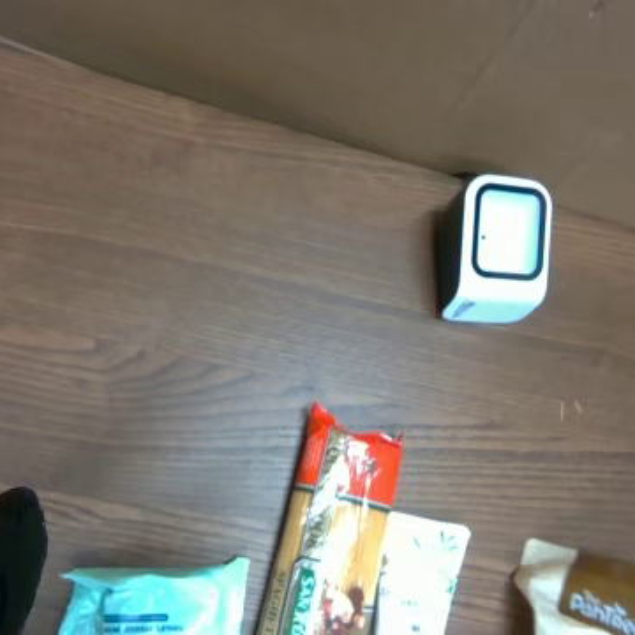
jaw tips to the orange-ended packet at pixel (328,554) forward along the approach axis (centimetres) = 25
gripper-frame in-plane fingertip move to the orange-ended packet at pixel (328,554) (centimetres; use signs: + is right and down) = (-1, 28)
